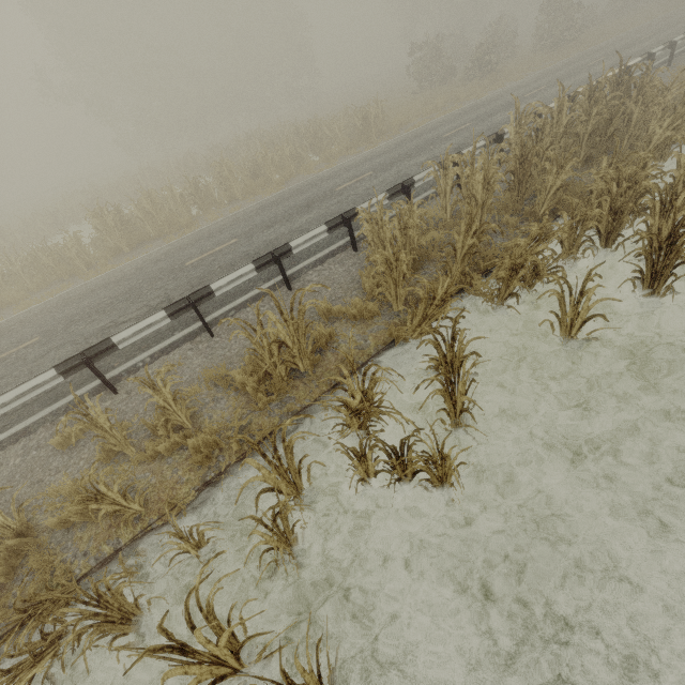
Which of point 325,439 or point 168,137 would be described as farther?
point 168,137

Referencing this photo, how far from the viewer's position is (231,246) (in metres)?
10.5

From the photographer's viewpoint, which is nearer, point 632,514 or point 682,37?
point 632,514

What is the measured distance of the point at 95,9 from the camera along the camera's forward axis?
2769cm

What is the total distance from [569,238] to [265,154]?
14789 mm

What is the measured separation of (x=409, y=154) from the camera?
13.5m

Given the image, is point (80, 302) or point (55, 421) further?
point (80, 302)

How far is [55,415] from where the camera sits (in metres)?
6.33

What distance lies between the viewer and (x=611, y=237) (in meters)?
6.33

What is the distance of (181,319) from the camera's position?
25.5ft

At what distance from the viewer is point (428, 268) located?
23.5 ft

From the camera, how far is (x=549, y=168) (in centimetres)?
704

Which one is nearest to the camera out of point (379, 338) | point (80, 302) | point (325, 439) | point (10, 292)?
point (325, 439)

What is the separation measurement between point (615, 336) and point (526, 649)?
4699mm

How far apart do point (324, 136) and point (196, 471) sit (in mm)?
21609

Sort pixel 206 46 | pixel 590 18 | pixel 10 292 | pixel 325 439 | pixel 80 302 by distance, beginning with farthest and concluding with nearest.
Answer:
1. pixel 206 46
2. pixel 590 18
3. pixel 10 292
4. pixel 80 302
5. pixel 325 439

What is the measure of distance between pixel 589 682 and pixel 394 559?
186cm

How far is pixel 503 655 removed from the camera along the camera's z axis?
3.14 meters

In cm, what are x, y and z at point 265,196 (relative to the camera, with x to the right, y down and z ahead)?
(-343, -656, 1537)

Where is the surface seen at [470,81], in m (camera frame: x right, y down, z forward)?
(9.52, -19.39, 25.48)

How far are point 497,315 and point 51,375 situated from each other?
7976mm

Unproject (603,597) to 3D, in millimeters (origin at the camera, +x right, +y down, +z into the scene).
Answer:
(2486, 2435, 3268)
